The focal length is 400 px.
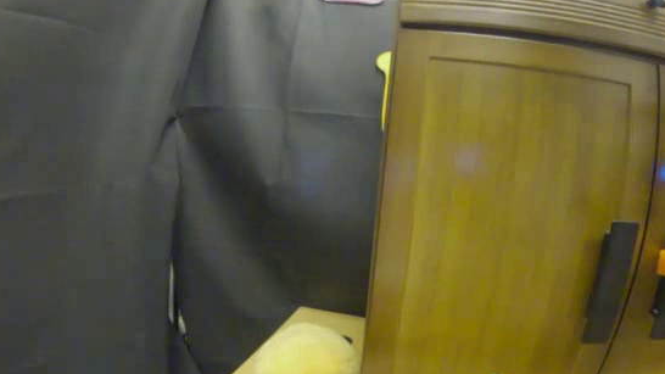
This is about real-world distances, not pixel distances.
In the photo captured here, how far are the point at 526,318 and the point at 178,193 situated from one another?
0.95 meters

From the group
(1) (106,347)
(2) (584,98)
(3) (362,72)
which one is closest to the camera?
(2) (584,98)

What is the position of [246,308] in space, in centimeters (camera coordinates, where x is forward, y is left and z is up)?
(107.8, 25.9, -40.3)

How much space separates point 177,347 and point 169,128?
2.399 ft

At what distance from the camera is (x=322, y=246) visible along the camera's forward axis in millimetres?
1035

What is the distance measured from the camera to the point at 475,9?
1.270 ft

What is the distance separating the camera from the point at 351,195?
3.308 ft

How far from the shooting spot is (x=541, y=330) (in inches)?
15.51

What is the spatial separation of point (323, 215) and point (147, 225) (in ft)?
1.51

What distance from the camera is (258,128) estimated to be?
103.2 centimetres

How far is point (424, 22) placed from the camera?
406mm

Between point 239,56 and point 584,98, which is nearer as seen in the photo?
point 584,98

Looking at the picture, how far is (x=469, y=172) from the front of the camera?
0.41 m

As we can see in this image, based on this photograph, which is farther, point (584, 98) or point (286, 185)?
point (286, 185)

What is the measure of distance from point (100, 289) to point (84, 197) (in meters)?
0.23

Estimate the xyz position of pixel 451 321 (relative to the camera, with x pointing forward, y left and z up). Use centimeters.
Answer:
(42.6, -13.9, -18.3)

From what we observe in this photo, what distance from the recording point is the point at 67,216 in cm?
68.0

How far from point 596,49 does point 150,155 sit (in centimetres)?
94.6

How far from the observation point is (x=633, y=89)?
33.7cm

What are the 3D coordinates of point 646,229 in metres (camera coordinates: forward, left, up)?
(0.340, -0.358, -0.055)

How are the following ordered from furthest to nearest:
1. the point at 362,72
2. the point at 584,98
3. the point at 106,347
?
the point at 362,72, the point at 106,347, the point at 584,98

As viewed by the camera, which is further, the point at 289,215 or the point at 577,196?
the point at 289,215

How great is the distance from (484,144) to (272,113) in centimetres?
73.0
